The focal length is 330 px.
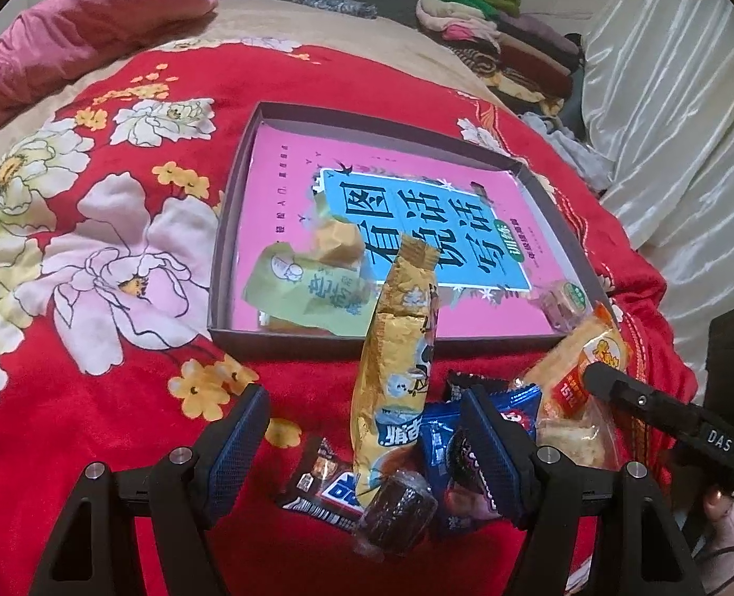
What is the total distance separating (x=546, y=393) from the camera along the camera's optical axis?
0.561ft

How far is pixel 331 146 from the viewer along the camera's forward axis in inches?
10.76

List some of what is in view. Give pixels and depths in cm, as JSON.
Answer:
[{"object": "blue cookie packet", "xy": [444, 438], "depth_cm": 12.8}, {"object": "shallow grey tray", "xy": [227, 238], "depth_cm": 16.8}, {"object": "small round cake", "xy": [565, 301], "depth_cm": 21.7}, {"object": "dark wrapped sweet", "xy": [402, 510], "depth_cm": 10.7}, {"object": "green-yellow packet", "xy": [304, 291], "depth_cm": 16.2}, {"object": "red floral blanket", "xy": [127, 238], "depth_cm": 17.5}]

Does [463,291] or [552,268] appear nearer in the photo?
[463,291]

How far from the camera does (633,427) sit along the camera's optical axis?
0.199 metres

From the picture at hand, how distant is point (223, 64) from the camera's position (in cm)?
32.9

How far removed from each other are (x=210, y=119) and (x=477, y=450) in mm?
318

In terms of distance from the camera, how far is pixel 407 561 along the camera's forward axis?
11.7cm

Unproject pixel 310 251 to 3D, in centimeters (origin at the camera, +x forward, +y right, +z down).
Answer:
(17.1, -3.0, -2.5)

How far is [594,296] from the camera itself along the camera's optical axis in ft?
0.816

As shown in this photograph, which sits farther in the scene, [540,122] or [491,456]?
[540,122]

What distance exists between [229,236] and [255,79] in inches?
11.30

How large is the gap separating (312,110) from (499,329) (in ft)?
0.805

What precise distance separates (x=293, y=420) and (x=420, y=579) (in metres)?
0.104

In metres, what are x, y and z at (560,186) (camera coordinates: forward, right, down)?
(0.418, 0.298, -0.174)

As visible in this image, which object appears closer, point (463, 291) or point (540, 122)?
point (463, 291)

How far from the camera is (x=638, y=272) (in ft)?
1.067

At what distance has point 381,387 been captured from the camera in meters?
0.124
